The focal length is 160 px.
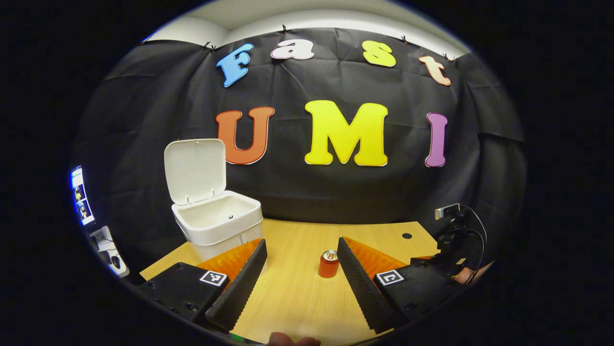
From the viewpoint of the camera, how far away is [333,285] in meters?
0.340

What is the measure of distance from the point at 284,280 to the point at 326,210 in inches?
15.64

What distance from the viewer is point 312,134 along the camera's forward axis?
0.596 metres

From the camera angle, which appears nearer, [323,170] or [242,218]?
[242,218]

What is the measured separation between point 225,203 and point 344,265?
1.383 feet

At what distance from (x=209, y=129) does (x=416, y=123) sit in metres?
0.976

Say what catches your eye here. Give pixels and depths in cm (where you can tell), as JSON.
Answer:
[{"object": "red pop can", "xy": [328, 263], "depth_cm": 34.7}, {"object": "white desktop bin", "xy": [218, 226], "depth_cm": 24.5}, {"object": "lit screen", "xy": [79, 197]}]

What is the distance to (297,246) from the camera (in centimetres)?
54.0

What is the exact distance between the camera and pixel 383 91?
0.502 metres

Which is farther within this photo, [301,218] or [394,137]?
[301,218]

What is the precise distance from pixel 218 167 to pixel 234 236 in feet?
0.811

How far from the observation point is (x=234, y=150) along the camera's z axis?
2.122ft

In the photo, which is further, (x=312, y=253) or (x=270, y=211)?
(x=270, y=211)

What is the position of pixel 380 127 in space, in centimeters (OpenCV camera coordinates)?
(29.9, -22.8, 54.2)

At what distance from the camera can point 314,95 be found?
561mm

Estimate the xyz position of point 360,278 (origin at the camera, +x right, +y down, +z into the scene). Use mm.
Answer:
(36, 76, 77)

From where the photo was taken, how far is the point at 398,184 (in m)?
0.586

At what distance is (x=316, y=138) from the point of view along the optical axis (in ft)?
1.949
